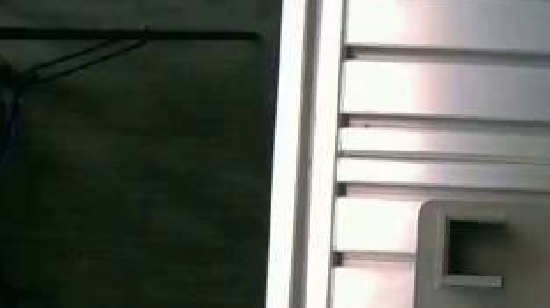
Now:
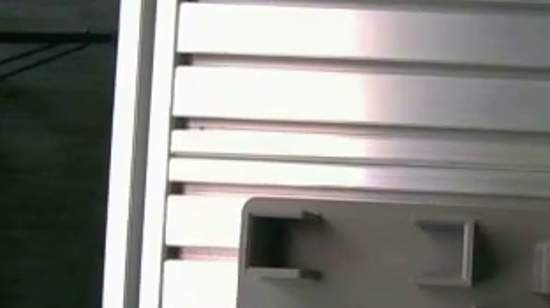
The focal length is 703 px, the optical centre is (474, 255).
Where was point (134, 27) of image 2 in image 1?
[299, 18]
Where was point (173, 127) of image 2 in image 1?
[341, 125]
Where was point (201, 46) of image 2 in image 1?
[372, 39]
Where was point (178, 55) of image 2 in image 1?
[346, 48]
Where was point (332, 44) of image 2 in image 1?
[511, 38]
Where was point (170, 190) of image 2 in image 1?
[337, 192]
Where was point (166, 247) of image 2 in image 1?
[333, 252]
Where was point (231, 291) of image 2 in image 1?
[407, 299]
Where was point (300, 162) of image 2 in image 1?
[478, 162]
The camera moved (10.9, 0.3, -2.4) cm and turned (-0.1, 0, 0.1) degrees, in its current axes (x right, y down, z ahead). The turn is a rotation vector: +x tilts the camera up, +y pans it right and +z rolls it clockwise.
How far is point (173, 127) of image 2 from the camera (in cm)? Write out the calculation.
Same point in image 1: (341, 125)
Lens distortion: small
With the camera's turn undone = (341, 125) rotated by (0.1, 0, -0.1) degrees = (341, 124)
Disparity in x = 341 − 173 = 168 px
Pixels from centre = 341 − 474 = -133 px
Depth = (focal length × move right − pixels from centre × move ahead) ÷ disparity = (703 × 10.9 − (-133) × (-2.4)) ÷ 168 = (7662.7 − 319.2) ÷ 168 = 7343.5 ÷ 168 = 43.7 cm
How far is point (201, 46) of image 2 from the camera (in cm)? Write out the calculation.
Same point in image 1: (372, 39)
Lens distortion: small
With the camera's turn undone = (372, 39) rotated by (0.1, 0, -0.1) degrees = (372, 38)
Disparity in x = 372 − 201 = 171 px
Pixels from centre = 372 − 474 = -102 px
Depth = (focal length × move right − pixels from centre × move ahead) ÷ disparity = (703 × 10.9 − (-102) × (-2.4)) ÷ 171 = (7662.7 − 244.8) ÷ 171 = 7417.9 ÷ 171 = 43.4 cm
